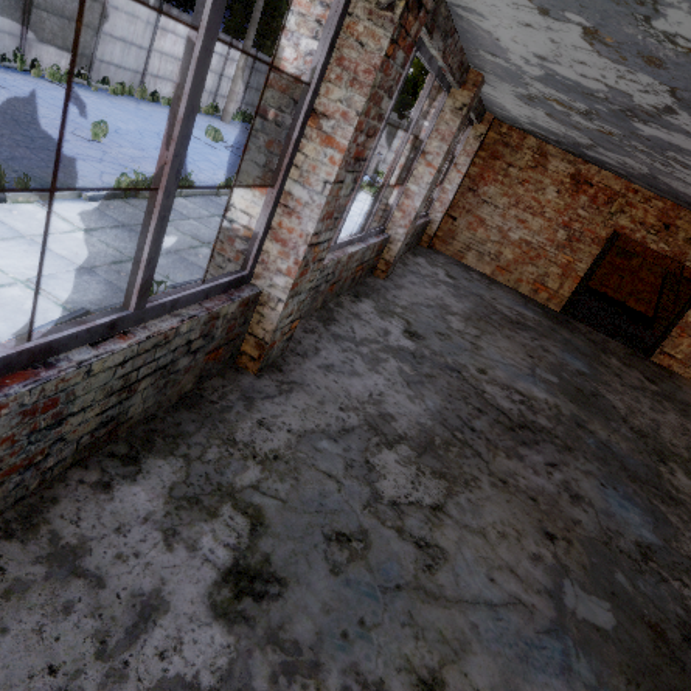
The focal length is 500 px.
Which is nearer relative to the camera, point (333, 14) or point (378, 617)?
point (378, 617)

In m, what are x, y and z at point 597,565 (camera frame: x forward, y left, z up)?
(3.75, -1.93, -1.70)

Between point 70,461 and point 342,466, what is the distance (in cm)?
172

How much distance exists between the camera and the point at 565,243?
38.8ft

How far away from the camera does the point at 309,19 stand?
319 cm

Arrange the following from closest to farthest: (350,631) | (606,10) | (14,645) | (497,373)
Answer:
(14,645) → (350,631) → (606,10) → (497,373)

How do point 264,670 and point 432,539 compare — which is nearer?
point 264,670

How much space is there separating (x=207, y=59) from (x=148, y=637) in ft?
8.00

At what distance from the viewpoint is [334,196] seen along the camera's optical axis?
3.63 meters

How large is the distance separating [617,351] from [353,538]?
10165 mm

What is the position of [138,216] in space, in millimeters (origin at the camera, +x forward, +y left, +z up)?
(9538, 3924, 2429)

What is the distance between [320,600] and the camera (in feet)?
8.23

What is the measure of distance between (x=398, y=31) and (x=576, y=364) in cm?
707

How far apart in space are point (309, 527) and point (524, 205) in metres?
10.9

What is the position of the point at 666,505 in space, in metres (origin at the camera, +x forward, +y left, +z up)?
(5.20, -3.41, -1.71)

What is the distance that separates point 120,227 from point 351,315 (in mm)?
5023

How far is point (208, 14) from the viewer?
6.69 ft

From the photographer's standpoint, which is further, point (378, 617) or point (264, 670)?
point (378, 617)

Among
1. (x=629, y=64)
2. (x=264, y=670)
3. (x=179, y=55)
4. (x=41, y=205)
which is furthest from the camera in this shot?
(x=179, y=55)

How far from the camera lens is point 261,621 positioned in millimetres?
2278

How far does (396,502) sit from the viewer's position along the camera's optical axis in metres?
3.43

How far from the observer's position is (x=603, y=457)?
5.61m

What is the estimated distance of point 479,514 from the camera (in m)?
3.69
